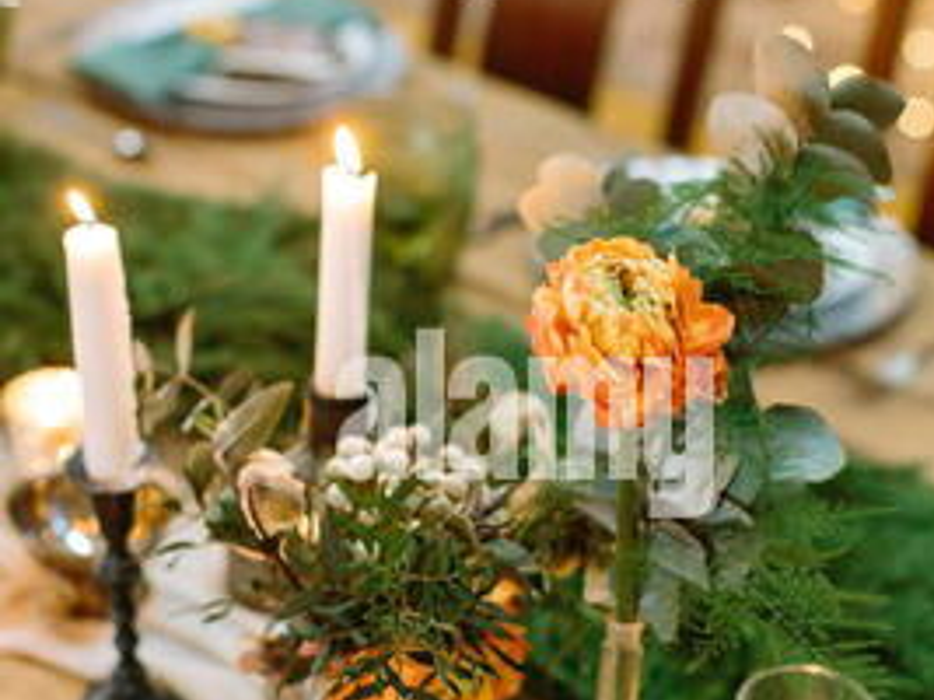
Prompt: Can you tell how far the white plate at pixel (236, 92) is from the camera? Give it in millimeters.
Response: Looks like 2078 millimeters.

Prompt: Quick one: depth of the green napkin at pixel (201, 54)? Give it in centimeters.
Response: About 209.2 centimeters.

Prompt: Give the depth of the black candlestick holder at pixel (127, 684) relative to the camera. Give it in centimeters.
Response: Looks like 153.6 centimeters.

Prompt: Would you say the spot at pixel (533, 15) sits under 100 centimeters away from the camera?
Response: no

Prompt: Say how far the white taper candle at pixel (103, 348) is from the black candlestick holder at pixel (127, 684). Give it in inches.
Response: It's about 9.1 inches.

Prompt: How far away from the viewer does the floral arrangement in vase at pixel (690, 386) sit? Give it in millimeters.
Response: 1250 millimeters.

